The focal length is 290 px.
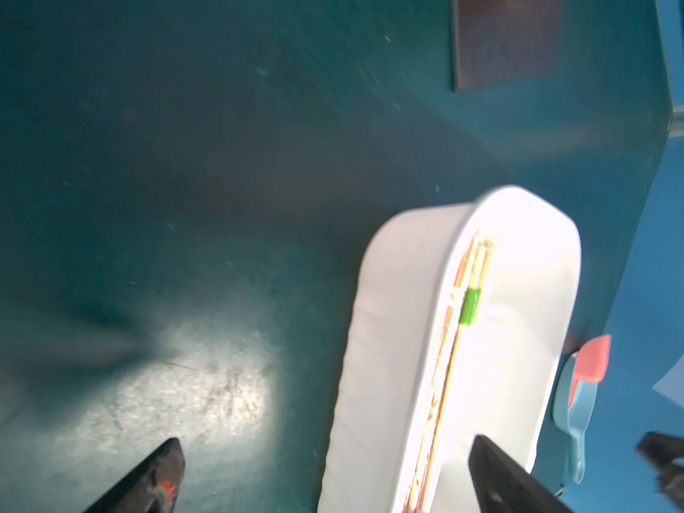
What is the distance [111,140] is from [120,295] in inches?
1.99

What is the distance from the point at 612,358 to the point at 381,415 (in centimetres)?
66.0

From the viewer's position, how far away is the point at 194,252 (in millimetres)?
113

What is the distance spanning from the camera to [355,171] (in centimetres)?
15.4

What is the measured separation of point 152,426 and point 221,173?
103 millimetres

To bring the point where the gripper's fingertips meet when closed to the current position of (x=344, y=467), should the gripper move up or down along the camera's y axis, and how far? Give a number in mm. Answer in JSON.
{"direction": "down", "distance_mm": 54}

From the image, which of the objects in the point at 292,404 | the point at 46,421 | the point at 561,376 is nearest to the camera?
the point at 46,421

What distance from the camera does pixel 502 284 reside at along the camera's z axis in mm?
229

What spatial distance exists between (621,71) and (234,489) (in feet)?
1.73

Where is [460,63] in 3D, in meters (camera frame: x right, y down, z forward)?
(0.072, -0.110, 0.185)

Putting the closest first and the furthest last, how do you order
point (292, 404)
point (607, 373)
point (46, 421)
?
point (46, 421), point (292, 404), point (607, 373)

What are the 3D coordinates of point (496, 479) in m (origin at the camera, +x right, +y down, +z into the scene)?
(0.039, 0.053, 0.072)

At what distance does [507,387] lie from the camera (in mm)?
225

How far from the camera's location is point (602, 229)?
0.42m

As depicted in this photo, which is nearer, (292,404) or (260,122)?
(260,122)

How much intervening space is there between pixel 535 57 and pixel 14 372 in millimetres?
347

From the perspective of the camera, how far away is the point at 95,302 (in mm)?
96

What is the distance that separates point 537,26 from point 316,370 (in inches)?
11.08

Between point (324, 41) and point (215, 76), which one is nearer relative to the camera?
point (215, 76)

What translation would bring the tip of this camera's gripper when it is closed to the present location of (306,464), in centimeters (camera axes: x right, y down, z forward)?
(-1.7, 6.4, 7.6)

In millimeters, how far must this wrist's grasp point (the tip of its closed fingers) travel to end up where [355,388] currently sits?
61

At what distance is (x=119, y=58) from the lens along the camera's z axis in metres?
0.09

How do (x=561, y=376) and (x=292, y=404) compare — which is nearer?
(x=292, y=404)

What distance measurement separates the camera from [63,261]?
0.09m

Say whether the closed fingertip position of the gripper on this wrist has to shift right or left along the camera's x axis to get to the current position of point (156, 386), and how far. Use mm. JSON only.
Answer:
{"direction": "left", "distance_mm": 72}

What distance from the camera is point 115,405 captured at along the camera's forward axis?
0.10 metres

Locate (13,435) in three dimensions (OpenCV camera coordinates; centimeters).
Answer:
(-11.1, 5.6, 8.8)
